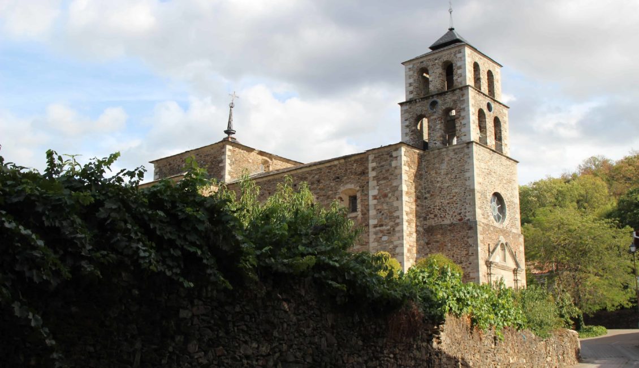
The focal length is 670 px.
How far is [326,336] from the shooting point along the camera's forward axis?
366 inches

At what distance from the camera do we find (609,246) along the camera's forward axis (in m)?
35.7

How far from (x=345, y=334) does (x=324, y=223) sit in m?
1.63

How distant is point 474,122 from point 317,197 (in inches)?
270

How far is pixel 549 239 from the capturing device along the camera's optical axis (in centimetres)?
3647

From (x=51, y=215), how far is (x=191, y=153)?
27.3m

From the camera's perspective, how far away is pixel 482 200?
2519 centimetres

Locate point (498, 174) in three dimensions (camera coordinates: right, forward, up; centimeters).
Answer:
(711, 2673, 37)

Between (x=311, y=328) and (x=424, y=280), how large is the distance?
4.69 metres

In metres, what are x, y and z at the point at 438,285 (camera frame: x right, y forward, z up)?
(2.32, 13.09, -1.97)

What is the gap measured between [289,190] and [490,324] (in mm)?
8223

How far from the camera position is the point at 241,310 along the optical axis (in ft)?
25.4

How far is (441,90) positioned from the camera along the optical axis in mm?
27625

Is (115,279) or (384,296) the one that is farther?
(384,296)

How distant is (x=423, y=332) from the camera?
11922 mm

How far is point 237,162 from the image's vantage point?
32.2 meters

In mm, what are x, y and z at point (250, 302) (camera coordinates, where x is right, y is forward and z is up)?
(-810, 7863, -1385)

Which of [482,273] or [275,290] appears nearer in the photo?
[275,290]

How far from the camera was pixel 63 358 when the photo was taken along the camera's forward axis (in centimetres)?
568

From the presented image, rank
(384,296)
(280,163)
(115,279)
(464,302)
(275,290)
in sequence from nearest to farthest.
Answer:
(115,279)
(275,290)
(384,296)
(464,302)
(280,163)

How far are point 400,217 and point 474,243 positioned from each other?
2834 mm

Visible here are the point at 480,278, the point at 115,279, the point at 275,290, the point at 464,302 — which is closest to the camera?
the point at 115,279

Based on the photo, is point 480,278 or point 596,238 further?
point 596,238
